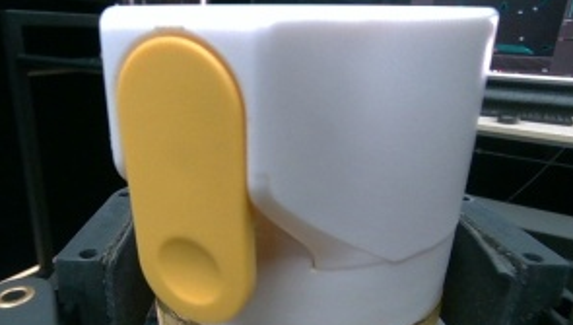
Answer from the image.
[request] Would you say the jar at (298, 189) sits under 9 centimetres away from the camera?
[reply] Yes.
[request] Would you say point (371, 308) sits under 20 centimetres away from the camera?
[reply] Yes.
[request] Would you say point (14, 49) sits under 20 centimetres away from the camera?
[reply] No.
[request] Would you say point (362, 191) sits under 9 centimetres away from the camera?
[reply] Yes.
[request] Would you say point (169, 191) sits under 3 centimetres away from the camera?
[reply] No.
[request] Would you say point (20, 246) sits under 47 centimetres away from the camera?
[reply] No.
